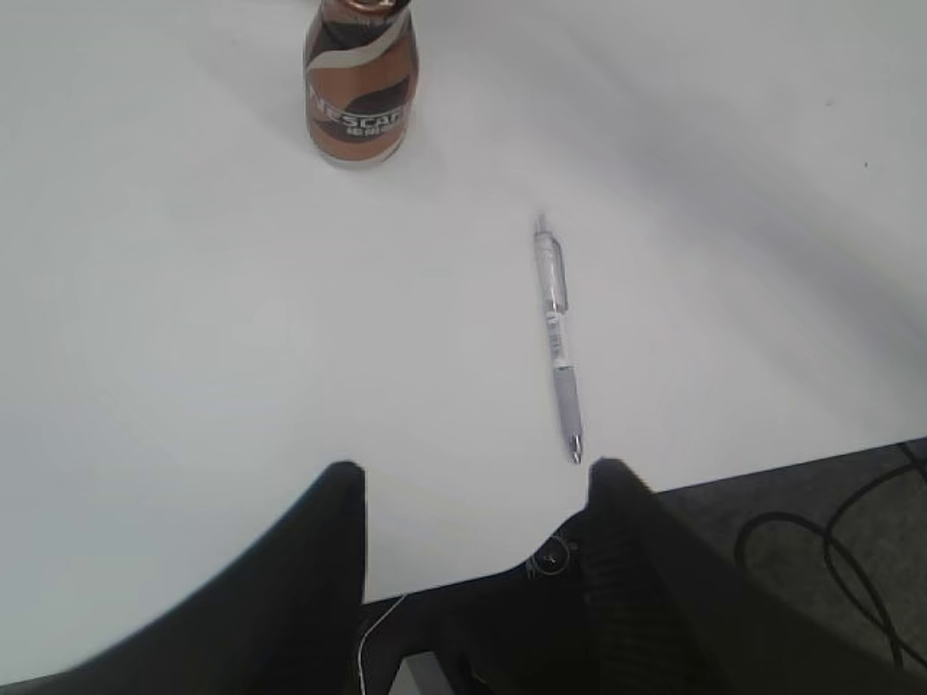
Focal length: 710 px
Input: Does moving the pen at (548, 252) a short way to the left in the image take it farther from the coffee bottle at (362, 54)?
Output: no
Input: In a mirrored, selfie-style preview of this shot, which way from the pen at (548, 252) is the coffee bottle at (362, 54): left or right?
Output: right
